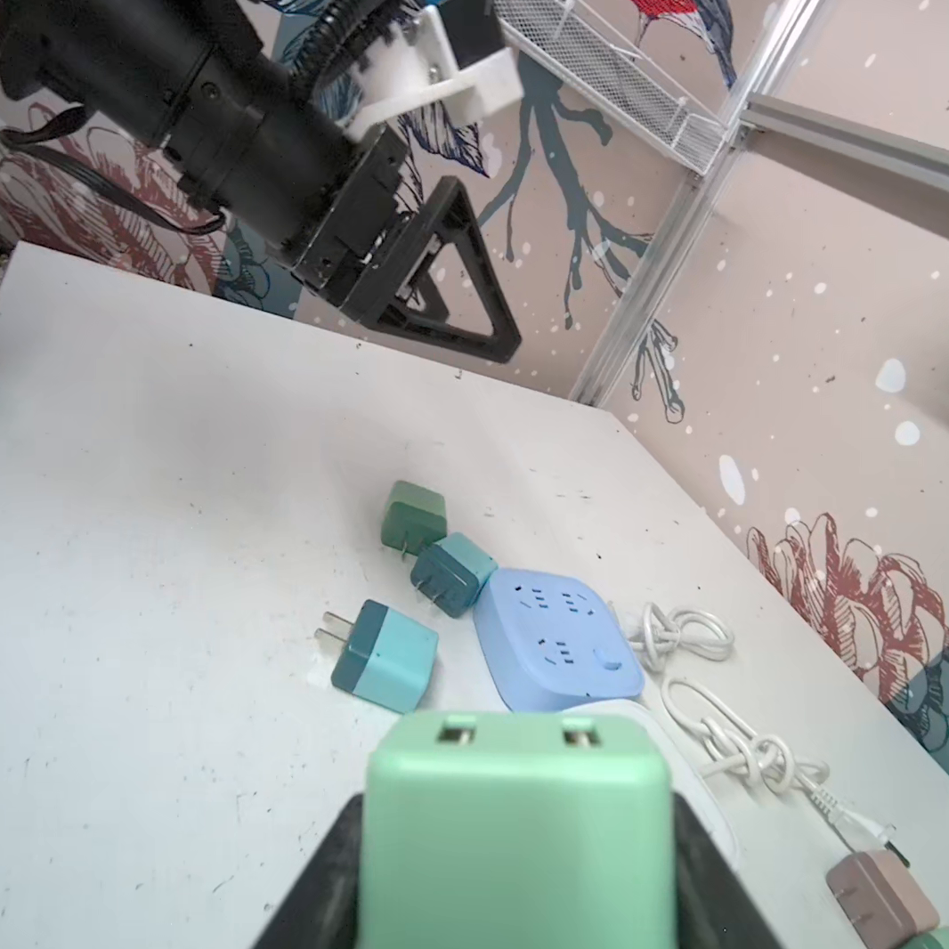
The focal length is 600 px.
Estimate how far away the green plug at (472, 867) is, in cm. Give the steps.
Physical span ≈ 3.9 cm
Endpoints: (360, 867), (673, 867)
Apparent span = 673 - 360 = 313 px
Distance = focal length * physical span / apparent span = 600 * 3.9 / 313 = 7.5 cm
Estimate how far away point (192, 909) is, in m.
0.206
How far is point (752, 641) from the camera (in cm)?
55.1
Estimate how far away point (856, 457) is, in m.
0.655
